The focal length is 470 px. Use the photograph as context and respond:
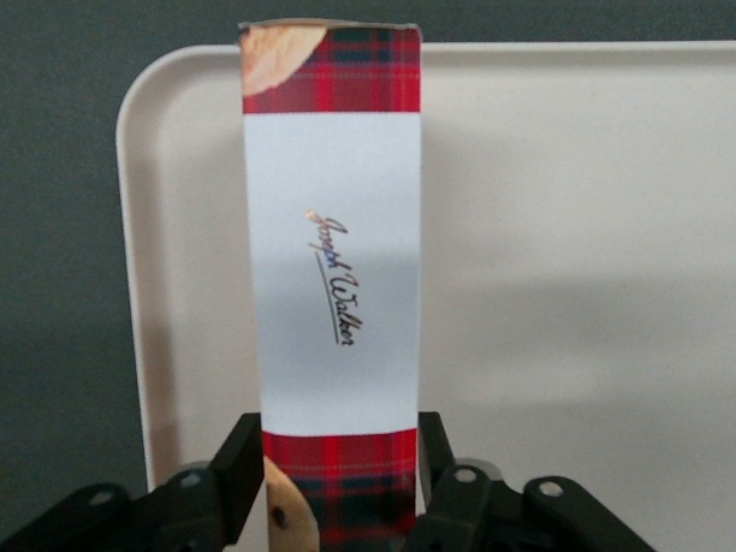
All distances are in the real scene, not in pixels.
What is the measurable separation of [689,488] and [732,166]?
144 mm

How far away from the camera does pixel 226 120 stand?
0.182 meters

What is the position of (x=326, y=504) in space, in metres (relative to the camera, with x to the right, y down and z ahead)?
(-0.010, 0.057, 0.117)

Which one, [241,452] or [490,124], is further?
[490,124]

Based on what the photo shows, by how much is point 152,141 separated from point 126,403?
109mm

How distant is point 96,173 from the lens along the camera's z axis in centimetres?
18.5

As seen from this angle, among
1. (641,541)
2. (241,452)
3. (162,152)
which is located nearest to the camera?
(641,541)

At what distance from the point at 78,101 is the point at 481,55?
0.513ft

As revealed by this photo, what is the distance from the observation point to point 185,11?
178 millimetres

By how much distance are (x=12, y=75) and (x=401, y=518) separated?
209 mm

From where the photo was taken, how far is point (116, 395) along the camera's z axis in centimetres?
19.6

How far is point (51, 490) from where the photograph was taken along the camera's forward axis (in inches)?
7.89

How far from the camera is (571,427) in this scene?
8.04 inches

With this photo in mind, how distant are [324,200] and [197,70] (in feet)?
0.350

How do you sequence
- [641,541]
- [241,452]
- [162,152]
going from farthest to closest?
[162,152] > [241,452] > [641,541]

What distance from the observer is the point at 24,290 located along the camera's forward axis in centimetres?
18.9

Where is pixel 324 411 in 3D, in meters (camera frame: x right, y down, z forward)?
(-0.011, 0.033, 0.114)

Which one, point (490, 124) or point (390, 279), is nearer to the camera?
point (390, 279)

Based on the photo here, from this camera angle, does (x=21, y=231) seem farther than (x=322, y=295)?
Yes

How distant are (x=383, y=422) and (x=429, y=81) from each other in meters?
0.134

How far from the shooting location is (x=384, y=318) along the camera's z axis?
0.365 ft

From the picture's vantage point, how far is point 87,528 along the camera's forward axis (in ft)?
0.312

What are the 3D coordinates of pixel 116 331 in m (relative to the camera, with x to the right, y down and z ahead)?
(-0.104, 0.023, 0.193)
